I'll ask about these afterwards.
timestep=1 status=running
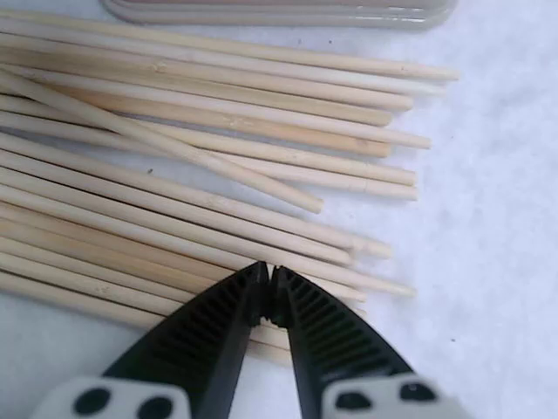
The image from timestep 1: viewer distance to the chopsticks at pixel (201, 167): 5.7 in.
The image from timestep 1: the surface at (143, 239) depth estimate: 5.5 in.
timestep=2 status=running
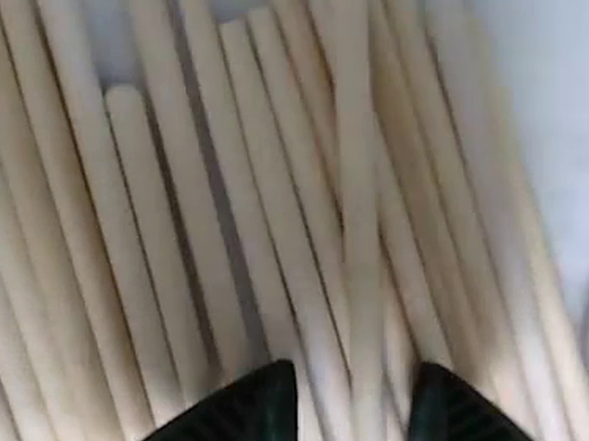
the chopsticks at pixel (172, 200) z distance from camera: 4.7 in.
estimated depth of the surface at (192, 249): 4.7 in.
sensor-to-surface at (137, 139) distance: 4.5 in.
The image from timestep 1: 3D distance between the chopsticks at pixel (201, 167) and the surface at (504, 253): 4.7 in.
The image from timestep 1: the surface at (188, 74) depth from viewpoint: 5.7 in.
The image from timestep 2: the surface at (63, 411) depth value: 4.8 in.
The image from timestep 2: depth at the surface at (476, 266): 4.8 in.
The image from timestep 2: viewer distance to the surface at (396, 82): 4.6 in.
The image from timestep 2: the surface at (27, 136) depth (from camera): 4.5 in.
